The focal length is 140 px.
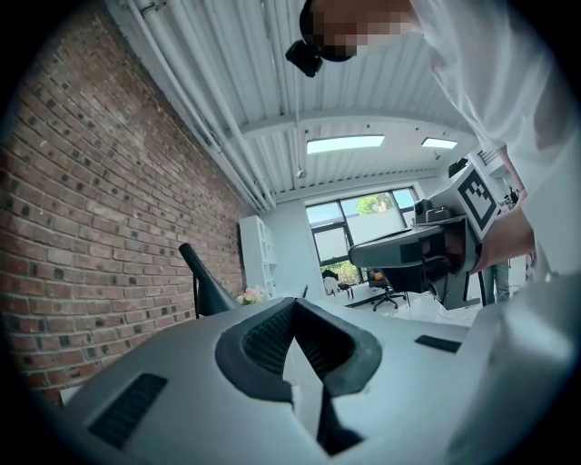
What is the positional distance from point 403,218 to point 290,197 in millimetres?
3247

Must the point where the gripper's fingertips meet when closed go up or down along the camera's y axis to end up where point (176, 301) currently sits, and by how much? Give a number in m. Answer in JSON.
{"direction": "down", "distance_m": 0.397}

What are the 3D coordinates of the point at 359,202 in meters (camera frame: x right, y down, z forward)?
(1.862, -0.798, 3.530)

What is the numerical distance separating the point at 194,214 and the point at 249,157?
1.044 metres

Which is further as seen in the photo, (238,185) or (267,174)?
(267,174)

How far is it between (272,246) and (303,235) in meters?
0.798

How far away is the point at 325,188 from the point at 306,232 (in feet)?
3.983

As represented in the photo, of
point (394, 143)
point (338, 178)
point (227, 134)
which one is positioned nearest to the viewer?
point (227, 134)

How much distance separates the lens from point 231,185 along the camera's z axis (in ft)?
6.432

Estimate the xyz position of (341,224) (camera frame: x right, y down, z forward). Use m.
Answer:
(1.279, -0.153, 3.383)

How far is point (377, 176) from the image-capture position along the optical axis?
324.7 centimetres

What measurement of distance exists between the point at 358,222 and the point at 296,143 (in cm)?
247.2

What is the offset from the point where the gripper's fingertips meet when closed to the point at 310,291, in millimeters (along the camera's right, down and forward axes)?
(393, 1243, 2616)

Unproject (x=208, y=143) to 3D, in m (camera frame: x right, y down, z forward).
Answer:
(-1.020, -1.061, 1.349)

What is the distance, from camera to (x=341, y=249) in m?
3.246

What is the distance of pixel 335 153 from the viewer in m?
2.364

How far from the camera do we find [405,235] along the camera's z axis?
114mm

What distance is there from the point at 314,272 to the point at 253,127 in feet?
9.096

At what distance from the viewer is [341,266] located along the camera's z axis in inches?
123.75

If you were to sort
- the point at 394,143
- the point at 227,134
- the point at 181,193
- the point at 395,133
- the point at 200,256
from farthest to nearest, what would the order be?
the point at 394,143, the point at 395,133, the point at 227,134, the point at 200,256, the point at 181,193

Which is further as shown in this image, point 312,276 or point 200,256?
point 312,276

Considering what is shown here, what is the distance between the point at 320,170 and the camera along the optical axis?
281.4cm

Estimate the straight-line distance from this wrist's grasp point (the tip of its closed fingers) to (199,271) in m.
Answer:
0.419

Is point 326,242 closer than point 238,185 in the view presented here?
No

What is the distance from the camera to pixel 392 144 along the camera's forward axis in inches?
87.10

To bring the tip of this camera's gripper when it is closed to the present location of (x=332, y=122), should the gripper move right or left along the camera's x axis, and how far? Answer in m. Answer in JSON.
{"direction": "right", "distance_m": 0.520}

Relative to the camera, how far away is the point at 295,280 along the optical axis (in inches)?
110.68
